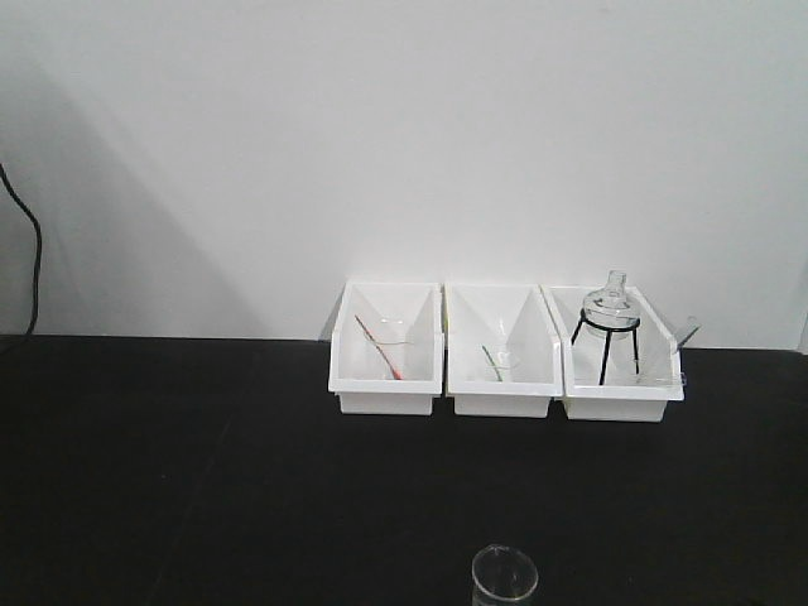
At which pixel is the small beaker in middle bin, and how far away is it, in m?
(496, 370), 0.967 m
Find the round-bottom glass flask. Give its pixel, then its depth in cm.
(607, 311), 92.0 cm
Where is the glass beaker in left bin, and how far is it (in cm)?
(388, 337), 104.3 cm
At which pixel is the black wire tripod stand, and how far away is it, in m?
(634, 327), 0.945 m
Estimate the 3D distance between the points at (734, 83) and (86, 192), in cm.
98.9
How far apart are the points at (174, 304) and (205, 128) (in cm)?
30.7
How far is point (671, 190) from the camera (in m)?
0.96
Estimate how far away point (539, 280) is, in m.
1.01
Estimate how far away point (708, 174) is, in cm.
94.2
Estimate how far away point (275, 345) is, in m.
1.06
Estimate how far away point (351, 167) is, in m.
0.95
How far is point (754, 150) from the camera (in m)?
0.92
